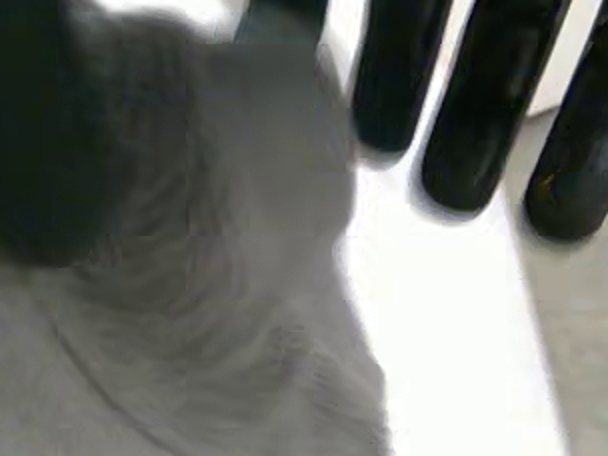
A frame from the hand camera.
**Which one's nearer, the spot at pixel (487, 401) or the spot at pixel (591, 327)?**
spot at pixel (487, 401)

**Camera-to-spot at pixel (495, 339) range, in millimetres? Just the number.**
621

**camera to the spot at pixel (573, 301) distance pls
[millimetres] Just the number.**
765

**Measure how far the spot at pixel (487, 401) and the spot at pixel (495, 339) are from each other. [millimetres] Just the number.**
81

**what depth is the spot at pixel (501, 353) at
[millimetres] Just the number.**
624

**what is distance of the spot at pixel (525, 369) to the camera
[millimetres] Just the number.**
668

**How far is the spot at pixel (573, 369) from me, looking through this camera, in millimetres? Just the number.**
728

